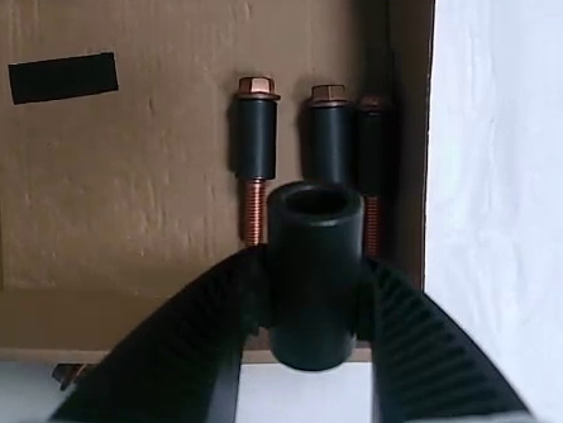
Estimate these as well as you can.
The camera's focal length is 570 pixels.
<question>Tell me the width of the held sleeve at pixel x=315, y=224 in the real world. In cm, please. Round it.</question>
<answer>2 centimetres.</answer>
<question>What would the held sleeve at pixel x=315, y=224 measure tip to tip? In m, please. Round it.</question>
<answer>0.04 metres.</answer>
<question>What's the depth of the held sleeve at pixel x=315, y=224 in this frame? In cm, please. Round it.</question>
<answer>12 centimetres.</answer>
